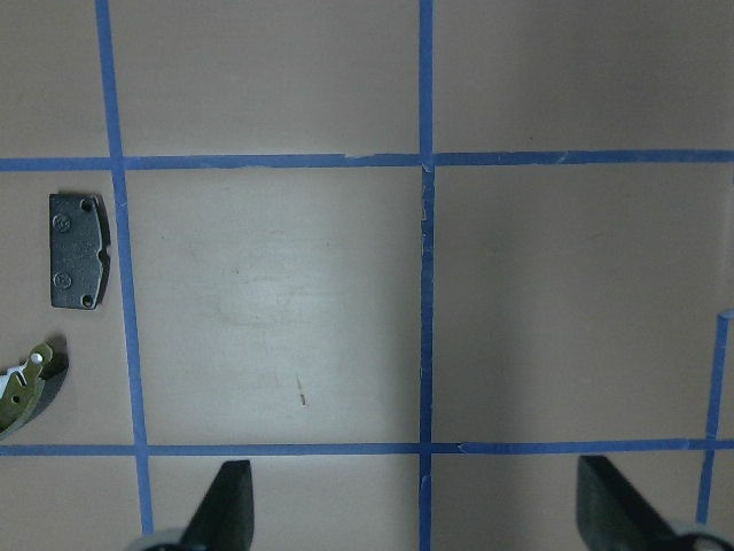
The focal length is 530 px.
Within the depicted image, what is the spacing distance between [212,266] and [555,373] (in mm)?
295

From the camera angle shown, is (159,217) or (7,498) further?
(7,498)

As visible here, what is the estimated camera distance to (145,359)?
1.443 feet

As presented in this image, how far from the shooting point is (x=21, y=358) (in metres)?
0.439

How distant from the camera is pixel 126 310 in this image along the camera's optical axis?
0.432m

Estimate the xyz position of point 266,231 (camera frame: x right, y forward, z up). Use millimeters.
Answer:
(-84, 421, 34)

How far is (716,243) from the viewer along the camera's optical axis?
42.2 cm

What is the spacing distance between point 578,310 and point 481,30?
23.1 centimetres

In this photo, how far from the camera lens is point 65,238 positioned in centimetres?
41.1

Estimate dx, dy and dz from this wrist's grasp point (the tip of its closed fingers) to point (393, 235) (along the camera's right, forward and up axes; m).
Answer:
(0.006, 0.261, 0.089)

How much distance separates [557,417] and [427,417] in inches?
4.35

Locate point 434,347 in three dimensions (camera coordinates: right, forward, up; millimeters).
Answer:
(51, 438, -60)

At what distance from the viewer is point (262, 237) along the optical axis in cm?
42.2

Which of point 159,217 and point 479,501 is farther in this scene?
point 479,501

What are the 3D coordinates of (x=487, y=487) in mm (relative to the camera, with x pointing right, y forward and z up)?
(100, 460, -184)

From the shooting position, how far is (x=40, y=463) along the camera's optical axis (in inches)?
17.97

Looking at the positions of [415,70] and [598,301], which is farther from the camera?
[598,301]

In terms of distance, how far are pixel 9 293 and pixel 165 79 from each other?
215 millimetres

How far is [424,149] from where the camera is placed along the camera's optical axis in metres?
0.410

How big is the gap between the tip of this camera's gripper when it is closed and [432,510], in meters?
0.340

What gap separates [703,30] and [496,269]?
23.4cm

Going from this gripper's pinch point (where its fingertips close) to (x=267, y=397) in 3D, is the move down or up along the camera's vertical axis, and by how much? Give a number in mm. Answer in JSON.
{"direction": "down", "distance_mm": 45}

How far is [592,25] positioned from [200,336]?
15.29 inches

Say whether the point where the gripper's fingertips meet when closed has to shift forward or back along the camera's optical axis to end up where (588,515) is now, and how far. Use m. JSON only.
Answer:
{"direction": "back", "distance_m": 0.023}

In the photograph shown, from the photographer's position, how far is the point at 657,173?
0.412m
